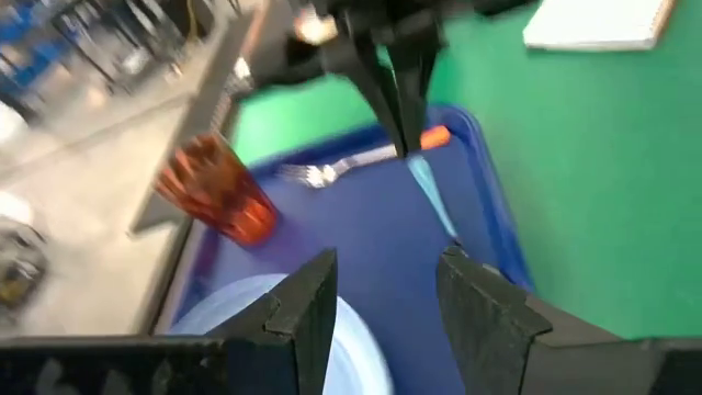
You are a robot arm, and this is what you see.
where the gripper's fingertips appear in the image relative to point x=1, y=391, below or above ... above
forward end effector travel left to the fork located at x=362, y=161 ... 32.0cm
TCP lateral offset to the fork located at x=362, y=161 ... left by 0.1cm
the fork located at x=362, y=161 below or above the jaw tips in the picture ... above
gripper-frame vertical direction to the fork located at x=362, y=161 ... down
